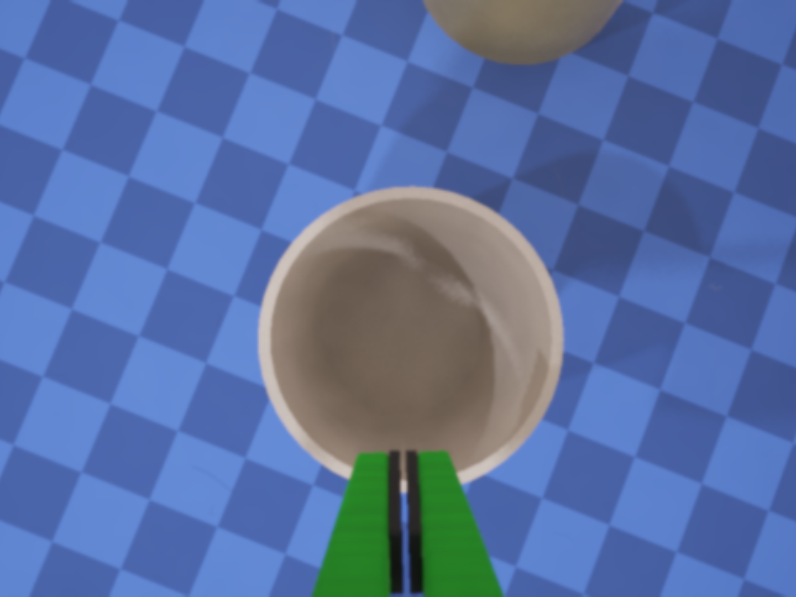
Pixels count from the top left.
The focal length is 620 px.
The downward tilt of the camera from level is 87°.
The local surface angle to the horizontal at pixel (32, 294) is 0°.
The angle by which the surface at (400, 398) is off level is 0°.
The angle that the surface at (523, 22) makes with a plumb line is 0°.
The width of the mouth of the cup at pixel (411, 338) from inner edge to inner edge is 7.0 centimetres.
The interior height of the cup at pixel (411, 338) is 7.3 centimetres.
